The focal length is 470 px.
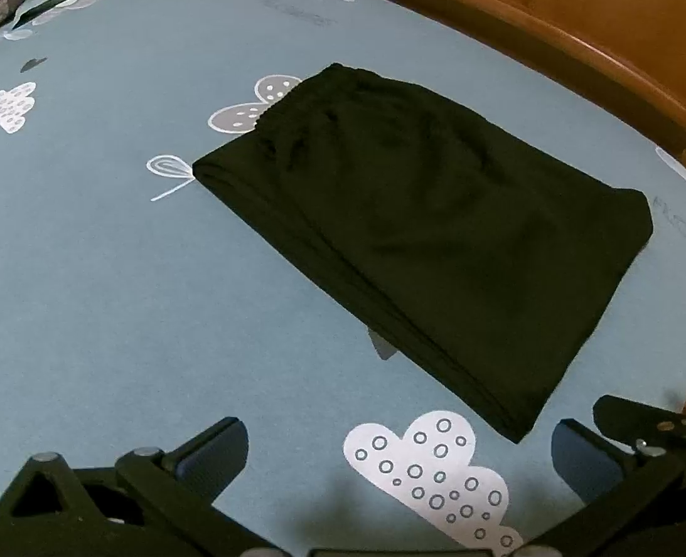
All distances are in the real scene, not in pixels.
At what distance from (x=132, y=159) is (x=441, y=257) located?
0.950 feet

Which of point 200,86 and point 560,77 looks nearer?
point 200,86

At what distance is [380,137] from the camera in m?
0.36

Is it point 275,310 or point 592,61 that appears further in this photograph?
point 592,61

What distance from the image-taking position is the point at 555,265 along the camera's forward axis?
1.029 feet

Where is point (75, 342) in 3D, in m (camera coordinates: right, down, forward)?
(-0.187, 0.041, 0.281)

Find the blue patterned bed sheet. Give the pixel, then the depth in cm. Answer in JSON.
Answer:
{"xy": [92, 266], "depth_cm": 31.8}

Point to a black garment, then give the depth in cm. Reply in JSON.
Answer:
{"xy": [425, 241], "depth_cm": 30.9}

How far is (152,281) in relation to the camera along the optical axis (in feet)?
1.03

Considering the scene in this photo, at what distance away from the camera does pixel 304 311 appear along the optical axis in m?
0.31

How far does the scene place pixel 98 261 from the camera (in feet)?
1.05

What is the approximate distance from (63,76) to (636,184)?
0.69 meters

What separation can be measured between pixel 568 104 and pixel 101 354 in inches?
21.89

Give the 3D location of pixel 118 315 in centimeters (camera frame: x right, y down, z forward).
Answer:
(-15.7, 2.4, 29.6)

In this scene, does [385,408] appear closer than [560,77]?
Yes

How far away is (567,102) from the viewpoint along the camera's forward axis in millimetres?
498

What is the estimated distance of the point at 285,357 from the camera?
28.8 cm

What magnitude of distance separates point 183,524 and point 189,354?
231 millimetres

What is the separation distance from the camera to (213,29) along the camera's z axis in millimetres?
536
